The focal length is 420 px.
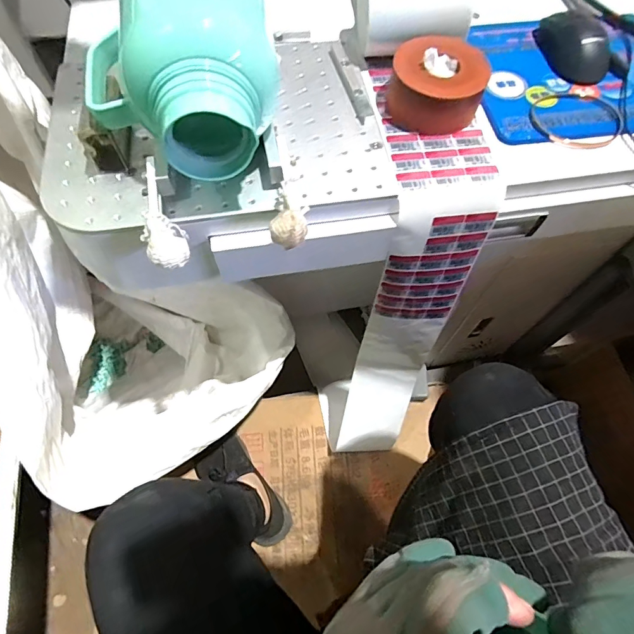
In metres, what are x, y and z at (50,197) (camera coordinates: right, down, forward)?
(-0.245, -0.111, 0.388)

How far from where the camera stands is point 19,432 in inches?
20.97

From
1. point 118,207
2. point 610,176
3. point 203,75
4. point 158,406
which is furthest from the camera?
point 158,406

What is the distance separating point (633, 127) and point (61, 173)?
0.581 metres

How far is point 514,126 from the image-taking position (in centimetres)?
44.3

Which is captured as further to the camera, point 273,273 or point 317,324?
point 317,324

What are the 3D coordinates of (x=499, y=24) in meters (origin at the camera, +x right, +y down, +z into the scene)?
(0.232, -0.370, 0.533)

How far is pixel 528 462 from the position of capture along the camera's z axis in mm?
372

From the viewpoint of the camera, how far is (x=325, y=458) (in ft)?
2.664

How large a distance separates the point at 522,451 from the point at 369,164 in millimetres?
305

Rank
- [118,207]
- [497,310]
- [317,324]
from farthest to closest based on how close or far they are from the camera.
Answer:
1. [317,324]
2. [497,310]
3. [118,207]

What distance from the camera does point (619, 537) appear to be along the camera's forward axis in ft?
1.205

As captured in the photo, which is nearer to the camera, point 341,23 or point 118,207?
point 118,207

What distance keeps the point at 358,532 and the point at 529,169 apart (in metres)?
0.664

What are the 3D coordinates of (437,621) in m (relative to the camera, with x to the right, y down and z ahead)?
(0.048, 0.121, 0.168)

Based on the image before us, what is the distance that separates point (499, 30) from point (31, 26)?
3.656 feet

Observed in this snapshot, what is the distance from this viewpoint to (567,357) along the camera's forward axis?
2.769 ft

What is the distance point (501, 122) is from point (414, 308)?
0.232 m

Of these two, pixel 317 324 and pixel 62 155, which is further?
pixel 317 324

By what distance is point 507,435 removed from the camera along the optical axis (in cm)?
38.4

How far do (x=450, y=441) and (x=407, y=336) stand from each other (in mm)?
214

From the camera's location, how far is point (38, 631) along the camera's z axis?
65.4cm

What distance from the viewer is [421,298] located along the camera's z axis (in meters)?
0.534
